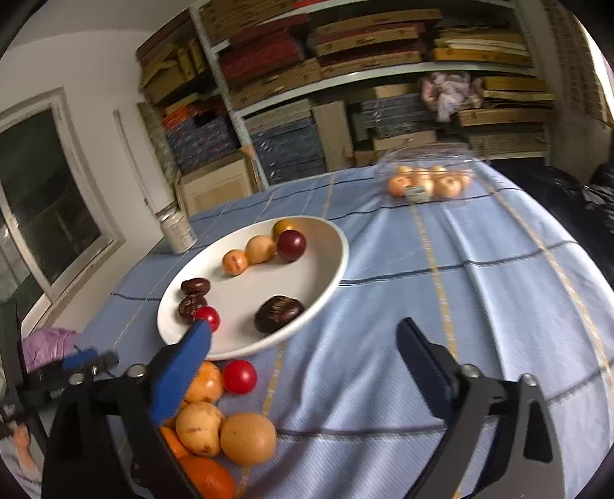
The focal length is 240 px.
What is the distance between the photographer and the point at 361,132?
49.14 inches

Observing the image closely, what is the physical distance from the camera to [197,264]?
1.169ft

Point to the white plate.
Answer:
(330, 272)

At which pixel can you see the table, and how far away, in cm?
[484, 295], 18.1 cm

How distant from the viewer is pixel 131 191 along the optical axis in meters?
1.201

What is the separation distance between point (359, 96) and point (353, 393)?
1351 millimetres

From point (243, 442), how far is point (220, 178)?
144.5 cm

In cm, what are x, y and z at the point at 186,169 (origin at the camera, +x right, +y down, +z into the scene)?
(-87.7, -59.0, 154.2)

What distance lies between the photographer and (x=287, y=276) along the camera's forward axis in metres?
0.297

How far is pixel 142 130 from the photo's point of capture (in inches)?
48.17

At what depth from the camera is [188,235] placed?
19.41 inches

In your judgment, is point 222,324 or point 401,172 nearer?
point 222,324

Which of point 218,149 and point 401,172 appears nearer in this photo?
point 401,172

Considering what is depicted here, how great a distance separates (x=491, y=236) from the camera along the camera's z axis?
0.781 ft

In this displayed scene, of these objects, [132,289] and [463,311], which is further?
[132,289]

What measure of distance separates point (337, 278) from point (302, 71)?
4.008 ft

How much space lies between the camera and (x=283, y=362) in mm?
200

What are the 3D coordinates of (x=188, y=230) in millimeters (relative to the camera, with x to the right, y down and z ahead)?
(-264, -43, 495)

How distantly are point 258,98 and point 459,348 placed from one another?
138.1cm
